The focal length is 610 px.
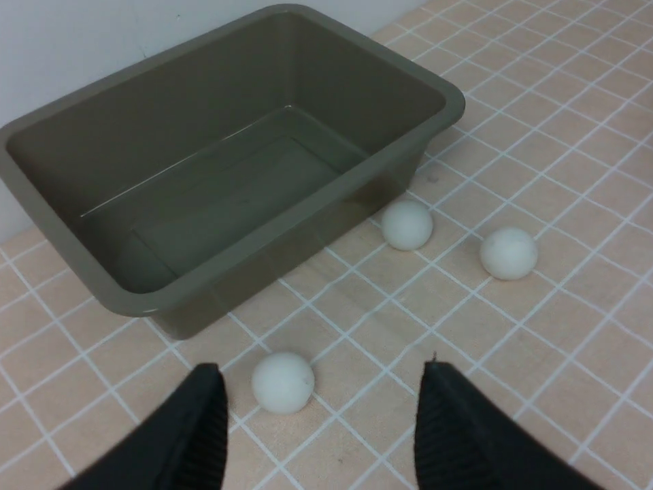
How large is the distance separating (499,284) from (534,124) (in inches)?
9.04

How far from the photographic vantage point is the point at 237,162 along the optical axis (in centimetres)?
57.3

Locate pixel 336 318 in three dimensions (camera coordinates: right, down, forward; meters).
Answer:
(0.007, 0.055, 0.453)

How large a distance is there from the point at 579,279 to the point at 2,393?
42.8 cm

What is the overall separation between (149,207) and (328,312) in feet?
0.62

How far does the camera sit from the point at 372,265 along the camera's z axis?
492 millimetres

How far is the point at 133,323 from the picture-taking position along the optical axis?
44.4 cm

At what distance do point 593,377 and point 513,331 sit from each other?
60 mm

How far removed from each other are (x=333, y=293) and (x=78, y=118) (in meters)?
0.24

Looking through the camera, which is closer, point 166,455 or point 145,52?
point 166,455

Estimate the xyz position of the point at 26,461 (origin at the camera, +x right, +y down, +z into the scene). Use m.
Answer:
(-0.183, 0.132, 0.370)

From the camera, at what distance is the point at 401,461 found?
1.240ft

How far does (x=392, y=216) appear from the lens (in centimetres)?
48.4

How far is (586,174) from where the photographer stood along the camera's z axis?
0.58 m

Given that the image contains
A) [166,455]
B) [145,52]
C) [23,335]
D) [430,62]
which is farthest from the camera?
[430,62]

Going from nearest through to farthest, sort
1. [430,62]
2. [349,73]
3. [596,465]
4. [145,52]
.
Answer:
[596,465] < [145,52] < [349,73] < [430,62]

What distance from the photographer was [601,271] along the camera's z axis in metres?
0.50

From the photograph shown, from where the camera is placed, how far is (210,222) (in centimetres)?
51.5

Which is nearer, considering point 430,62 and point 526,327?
point 526,327

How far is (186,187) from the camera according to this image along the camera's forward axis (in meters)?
0.55

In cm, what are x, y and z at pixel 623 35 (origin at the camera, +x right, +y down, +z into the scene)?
(36.4, -25.8, 77.3)

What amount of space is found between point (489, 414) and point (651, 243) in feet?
1.61

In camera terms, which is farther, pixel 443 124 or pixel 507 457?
pixel 443 124
